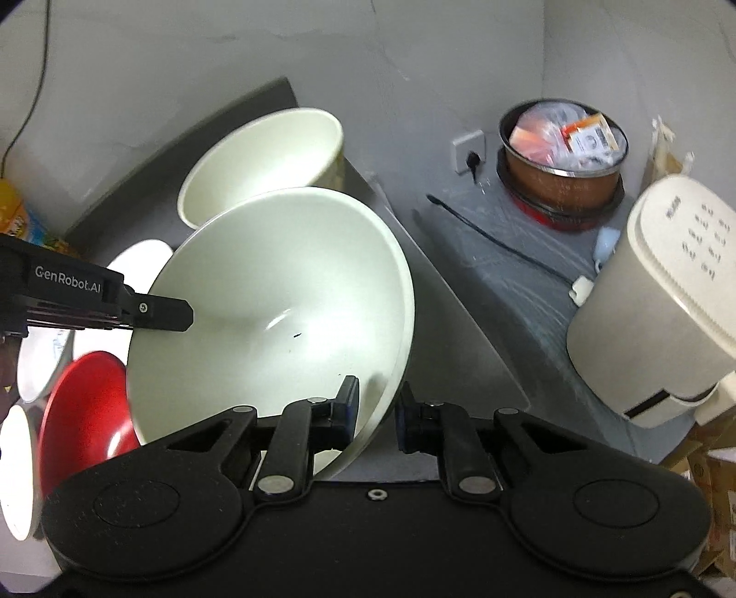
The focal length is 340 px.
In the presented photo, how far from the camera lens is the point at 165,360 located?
154 millimetres

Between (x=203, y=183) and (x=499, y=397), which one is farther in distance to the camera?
(x=203, y=183)

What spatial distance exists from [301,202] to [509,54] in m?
0.635

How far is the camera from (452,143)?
62.7cm

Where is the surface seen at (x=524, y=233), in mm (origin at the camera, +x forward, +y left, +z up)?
(511, -243, 116)

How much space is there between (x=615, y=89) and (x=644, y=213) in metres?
0.421

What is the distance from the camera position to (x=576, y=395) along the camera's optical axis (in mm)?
387

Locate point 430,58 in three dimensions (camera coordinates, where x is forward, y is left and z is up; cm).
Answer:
(45.7, -9.4, 41.2)

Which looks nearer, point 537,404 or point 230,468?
point 230,468

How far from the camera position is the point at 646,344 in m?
0.262

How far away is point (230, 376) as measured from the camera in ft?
0.578

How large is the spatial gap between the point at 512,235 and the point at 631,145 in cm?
34.6

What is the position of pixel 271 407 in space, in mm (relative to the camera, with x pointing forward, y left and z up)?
(171, 55, -54)

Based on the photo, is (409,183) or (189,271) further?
(409,183)

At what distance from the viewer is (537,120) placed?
470 millimetres

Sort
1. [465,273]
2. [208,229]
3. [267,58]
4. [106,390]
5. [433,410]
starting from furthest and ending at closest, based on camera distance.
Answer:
[465,273]
[267,58]
[106,390]
[208,229]
[433,410]

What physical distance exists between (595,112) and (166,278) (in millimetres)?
672

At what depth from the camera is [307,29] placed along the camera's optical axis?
0.348m

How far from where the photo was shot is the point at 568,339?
0.413m

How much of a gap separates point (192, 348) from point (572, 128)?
1.901 feet

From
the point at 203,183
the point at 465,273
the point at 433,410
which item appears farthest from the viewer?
the point at 465,273

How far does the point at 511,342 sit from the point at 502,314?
0.042 m

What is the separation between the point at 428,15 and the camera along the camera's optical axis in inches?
15.32
